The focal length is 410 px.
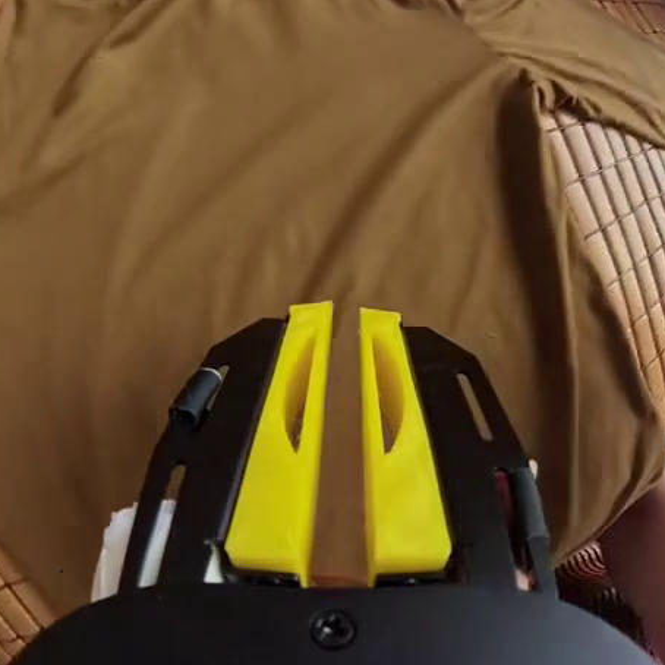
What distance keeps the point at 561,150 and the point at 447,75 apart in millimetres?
111

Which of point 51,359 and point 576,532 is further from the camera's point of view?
point 576,532

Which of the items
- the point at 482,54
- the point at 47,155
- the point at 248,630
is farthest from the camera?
the point at 482,54

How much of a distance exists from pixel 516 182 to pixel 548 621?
0.941ft

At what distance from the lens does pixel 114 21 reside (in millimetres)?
209

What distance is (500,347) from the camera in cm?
27.1

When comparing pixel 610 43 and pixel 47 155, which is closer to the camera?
pixel 47 155

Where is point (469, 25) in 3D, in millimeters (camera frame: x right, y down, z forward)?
(108, -243, 261)

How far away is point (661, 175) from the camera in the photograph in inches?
12.05

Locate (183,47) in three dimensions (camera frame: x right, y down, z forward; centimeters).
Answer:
(-10.0, -18.5, 22.2)

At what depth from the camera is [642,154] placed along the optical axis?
30.0 centimetres

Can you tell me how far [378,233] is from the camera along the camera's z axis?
0.252 m

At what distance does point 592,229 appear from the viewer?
0.286 meters

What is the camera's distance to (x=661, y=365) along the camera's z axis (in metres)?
0.311

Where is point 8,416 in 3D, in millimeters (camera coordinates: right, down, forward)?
(-199, 54, 207)

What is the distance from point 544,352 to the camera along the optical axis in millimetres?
278

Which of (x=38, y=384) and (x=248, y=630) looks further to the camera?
(x=38, y=384)

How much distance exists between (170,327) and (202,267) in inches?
1.54

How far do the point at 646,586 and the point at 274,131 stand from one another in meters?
0.616

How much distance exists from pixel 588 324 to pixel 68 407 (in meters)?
0.367

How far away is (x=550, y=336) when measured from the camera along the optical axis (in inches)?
10.96

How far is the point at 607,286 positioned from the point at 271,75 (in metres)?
0.299

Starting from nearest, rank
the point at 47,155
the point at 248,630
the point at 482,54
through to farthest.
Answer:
1. the point at 248,630
2. the point at 47,155
3. the point at 482,54
